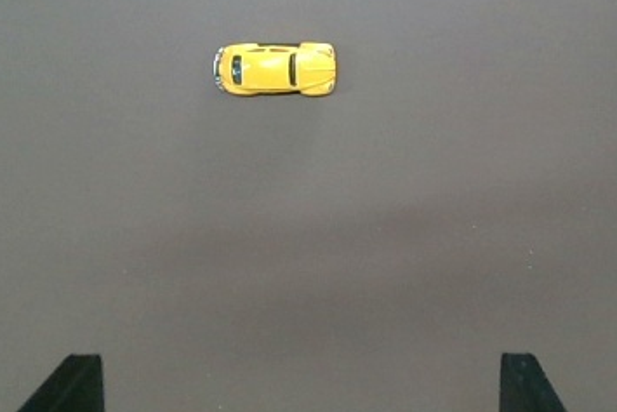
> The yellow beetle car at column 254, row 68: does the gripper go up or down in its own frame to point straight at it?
up
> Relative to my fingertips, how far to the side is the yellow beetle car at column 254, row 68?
0.071m to the left
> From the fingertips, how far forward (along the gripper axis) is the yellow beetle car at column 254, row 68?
0.437m
